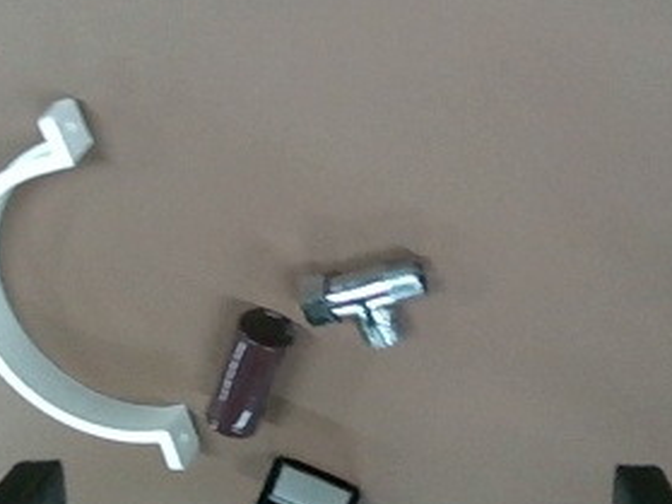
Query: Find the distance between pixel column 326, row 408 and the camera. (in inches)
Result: 19.6 inches
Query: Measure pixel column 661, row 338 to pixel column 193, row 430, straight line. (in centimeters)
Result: 25.0 centimeters
